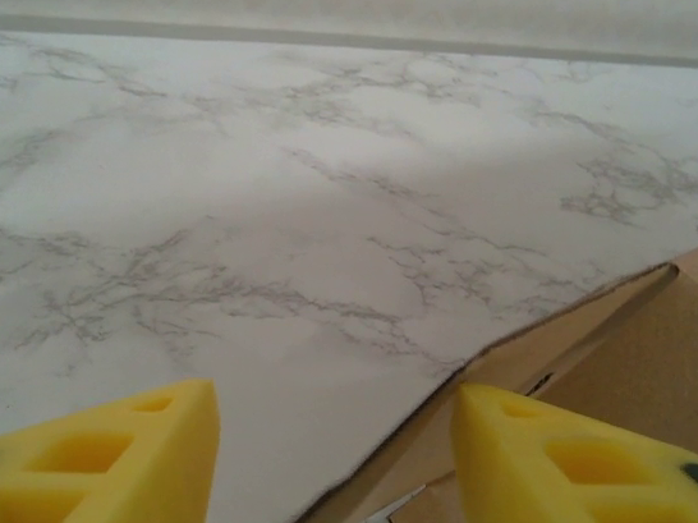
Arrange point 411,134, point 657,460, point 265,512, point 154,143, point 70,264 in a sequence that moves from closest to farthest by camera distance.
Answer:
point 657,460 < point 265,512 < point 70,264 < point 154,143 < point 411,134

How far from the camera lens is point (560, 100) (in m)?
0.436

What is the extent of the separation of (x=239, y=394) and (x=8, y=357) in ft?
0.341

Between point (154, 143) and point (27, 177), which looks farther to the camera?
point (154, 143)

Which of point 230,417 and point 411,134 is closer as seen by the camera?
point 230,417

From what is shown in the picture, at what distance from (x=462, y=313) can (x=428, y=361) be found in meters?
0.039

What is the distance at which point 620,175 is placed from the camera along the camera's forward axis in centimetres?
40.0

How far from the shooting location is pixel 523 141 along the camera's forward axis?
0.392 m

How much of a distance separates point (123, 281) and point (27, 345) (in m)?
0.051

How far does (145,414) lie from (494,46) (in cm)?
47.3

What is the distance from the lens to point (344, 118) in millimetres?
355

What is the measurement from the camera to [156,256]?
0.858 feet

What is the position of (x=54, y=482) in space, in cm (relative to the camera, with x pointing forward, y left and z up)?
(5.9, 3.5, -2.6)

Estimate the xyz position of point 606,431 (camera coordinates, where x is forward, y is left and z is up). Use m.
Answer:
(0.074, -0.038, -0.025)

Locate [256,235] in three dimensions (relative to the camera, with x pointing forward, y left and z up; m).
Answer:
(0.284, 0.053, 0.015)

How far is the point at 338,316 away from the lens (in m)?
0.270

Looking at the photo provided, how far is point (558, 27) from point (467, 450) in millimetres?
513

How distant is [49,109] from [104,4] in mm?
117

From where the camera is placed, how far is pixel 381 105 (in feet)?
1.222

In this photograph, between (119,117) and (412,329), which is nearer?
(412,329)

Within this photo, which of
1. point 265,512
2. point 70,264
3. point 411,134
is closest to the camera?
point 265,512

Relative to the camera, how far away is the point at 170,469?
0.071 meters

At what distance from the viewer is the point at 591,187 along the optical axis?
383 millimetres
